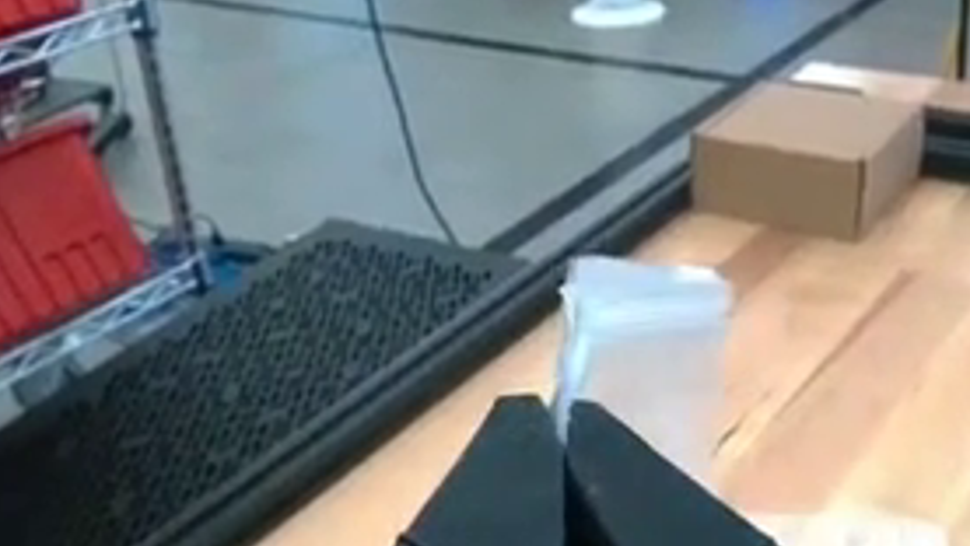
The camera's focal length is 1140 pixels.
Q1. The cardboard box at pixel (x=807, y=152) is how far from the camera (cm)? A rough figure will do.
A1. 65 centimetres.

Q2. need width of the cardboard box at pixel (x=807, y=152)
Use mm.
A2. 139 millimetres.

